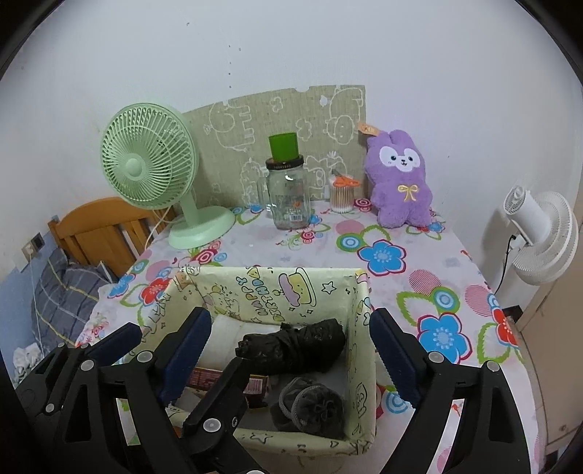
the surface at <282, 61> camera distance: 36.3 cm
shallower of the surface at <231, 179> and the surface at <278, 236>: The surface at <278, 236>
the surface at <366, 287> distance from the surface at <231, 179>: 48.0 cm
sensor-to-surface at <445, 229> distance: 38.1 cm
